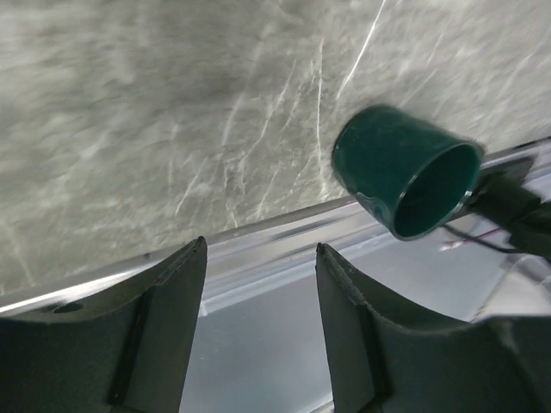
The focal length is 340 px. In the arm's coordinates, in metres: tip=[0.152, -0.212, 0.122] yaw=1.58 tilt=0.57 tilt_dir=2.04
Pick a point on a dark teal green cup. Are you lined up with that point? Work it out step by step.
Dark teal green cup: pixel (410, 171)
Where the gripper would land: (183, 147)
Offset right in the image ≈ 0.132 m
Offset up in the image ≈ -0.013 m
Image right, in the arm's axes = (cos(yaw), sin(yaw)) = (cos(1.58), sin(1.58)) = (-0.009, 1.000)
Image up, in the arm's axes = (-sin(yaw), cos(yaw)) = (-1.000, -0.009)
Move = offset right × image right + offset up × image up = 0.132 × (-0.009, 1.000) + (-0.013) × (-1.000, -0.009) = (0.012, 0.132) m
New position = tip + move = (0.152, -0.212) + (0.012, 0.132) = (0.164, -0.080) m
Length of the move = √(0.012² + 0.132²) = 0.133 m
Lined up (within 0.02 m)? 0.133 ≥ 0.02, so no
